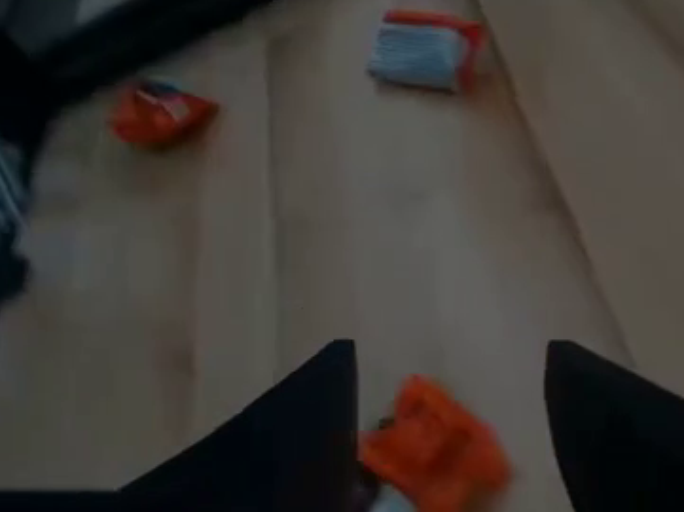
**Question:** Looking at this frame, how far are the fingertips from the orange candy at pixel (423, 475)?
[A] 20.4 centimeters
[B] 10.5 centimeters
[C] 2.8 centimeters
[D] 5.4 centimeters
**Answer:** [B] 10.5 centimeters

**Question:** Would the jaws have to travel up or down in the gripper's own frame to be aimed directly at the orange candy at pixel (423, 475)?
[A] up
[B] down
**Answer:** [B] down

